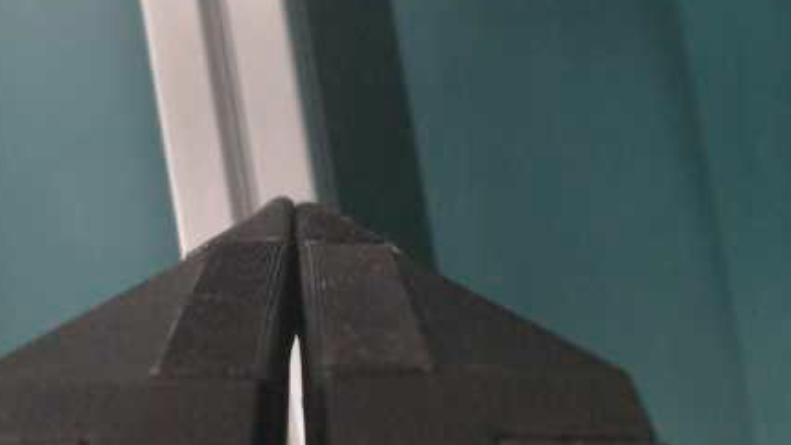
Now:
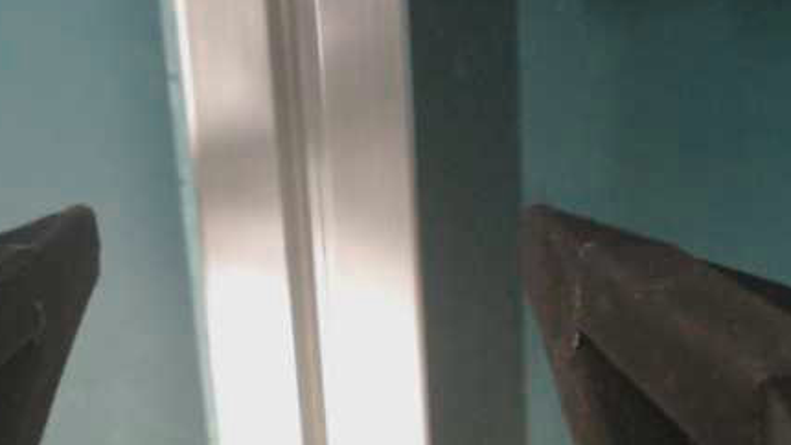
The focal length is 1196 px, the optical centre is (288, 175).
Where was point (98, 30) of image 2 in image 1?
[134, 198]
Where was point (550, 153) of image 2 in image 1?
[459, 255]
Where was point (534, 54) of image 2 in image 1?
[436, 183]
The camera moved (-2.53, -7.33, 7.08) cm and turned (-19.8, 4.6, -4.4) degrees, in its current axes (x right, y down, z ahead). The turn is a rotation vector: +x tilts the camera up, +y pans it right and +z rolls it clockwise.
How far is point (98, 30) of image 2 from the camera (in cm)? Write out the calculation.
In image 1: (134, 198)
Lens distortion: small
Without the rotation = (134, 198) rotated by (19.8, -4.6, 4.4) degrees = (38, -250)
Shift in y = -250 - 30 = -280 px
Pixels from centre = -250 - 175 = -425 px
Depth = (focal length * move down - pixels from centre * move ahead) / shift = (1196 * (-7.33) - (-425) * 7.08) / (-280) = (-8766.68 - (-3009)) / (-280) = -5757.68 / (-280) = 20.6 cm
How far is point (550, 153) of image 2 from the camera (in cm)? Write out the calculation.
In image 1: (459, 255)
Lens distortion: small
Without the rotation = (459, 255) rotated by (19.8, -4.6, 4.4) degrees = (375, -156)
Shift in y = -156 - 153 = -309 px
Pixels from centre = -156 - 175 = -331 px
Depth = (focal length * move down - pixels from centre * move ahead) / shift = (1196 * (-7.33) - (-331) * 7.08) / (-309) = (-8766.68 - (-2343.48)) / (-309) = -6423.2 / (-309) = 20.8 cm
